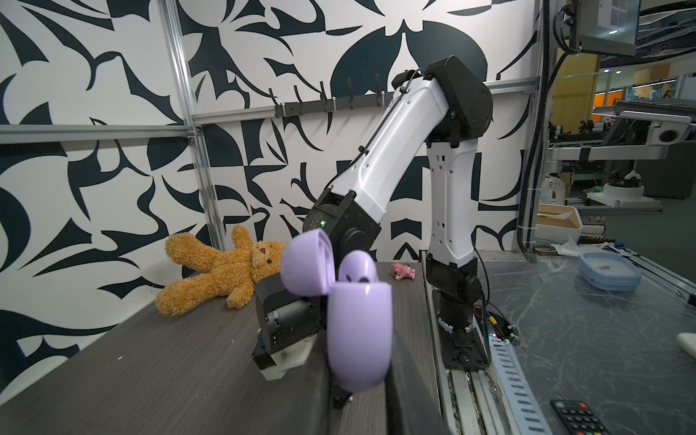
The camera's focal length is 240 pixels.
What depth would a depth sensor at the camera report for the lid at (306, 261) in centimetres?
7.5

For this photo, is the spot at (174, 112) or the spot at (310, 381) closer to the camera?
spot at (310, 381)

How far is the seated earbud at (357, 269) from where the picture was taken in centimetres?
7.3

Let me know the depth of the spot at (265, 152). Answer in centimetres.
80.2

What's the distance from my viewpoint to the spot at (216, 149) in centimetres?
83.3

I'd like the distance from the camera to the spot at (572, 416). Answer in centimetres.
31.2

